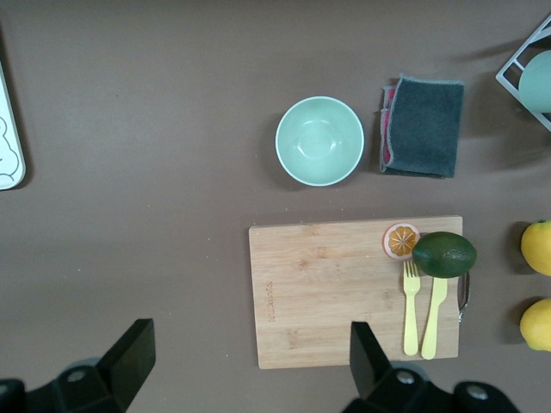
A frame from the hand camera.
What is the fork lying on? The fork is lying on the wooden cutting board.
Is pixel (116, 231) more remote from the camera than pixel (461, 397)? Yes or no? yes
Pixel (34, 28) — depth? That's 47.6 centimeters.
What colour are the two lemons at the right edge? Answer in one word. Yellow
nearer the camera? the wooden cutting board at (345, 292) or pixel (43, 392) Looks like pixel (43, 392).
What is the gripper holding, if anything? Nothing
